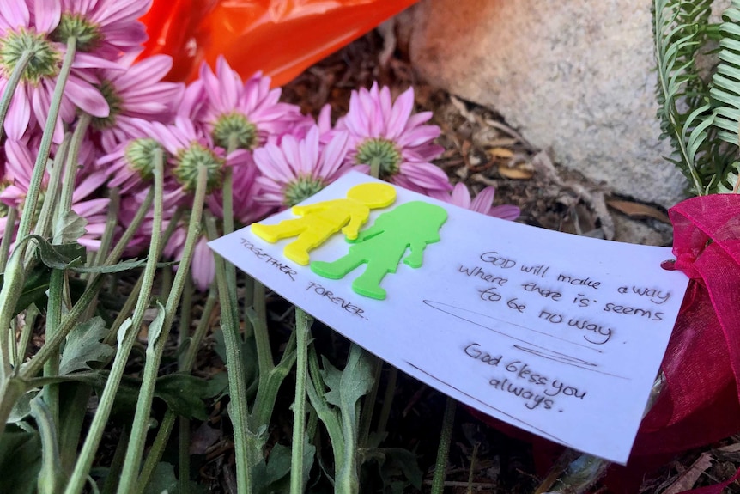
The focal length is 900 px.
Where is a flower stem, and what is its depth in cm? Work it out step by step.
Pixel: (60, 276)
Edge pixels: (55, 423), (83, 113)
Apparent span = √((83 - 55)² + (423 - 113)²) = 311 px
Real span ≈ 8.8 cm
Distance = focal length · real span / apparent span = 900 · 8.8 / 311 = 25.5 cm
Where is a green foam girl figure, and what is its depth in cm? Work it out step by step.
Pixel: (386, 246)
Edge pixels: (330, 278), (443, 208)
Apparent span = √((443 - 330)² + (278 - 208)²) = 133 px
Real span ≈ 4.1 cm
Distance = focal length · real span / apparent span = 900 · 4.1 / 133 = 27.7 cm
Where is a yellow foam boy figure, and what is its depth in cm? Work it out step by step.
Pixel: (325, 220)
Edge pixels: (270, 242), (394, 191)
Apparent span = √((394 - 270)² + (242 - 191)²) = 134 px
Real span ≈ 4.3 cm
Distance = focal length · real span / apparent span = 900 · 4.3 / 134 = 28.9 cm
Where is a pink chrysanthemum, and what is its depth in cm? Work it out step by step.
Pixel: (239, 107)
Edge pixels: (187, 90), (304, 126)
Apparent span = √((304 - 187)² + (126 - 90)²) = 122 px
Real span ≈ 4.8 cm
Distance = focal length · real span / apparent span = 900 · 4.8 / 122 = 35.4 cm
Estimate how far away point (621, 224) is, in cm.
36.1
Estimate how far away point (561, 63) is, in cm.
37.8
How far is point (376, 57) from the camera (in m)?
0.468
